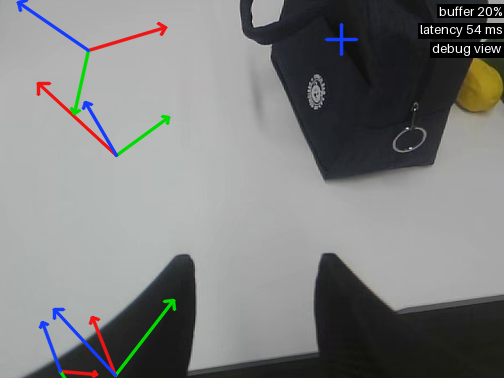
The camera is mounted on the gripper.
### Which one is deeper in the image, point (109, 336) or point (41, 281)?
Point (41, 281)

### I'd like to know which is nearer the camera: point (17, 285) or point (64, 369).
Point (64, 369)

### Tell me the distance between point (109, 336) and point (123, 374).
About 15 mm

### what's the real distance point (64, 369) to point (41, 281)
About 310 mm

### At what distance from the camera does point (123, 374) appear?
About 65 mm

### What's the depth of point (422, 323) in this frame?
About 331 mm

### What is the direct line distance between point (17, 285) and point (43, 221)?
About 56 mm

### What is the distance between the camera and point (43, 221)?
About 364 mm

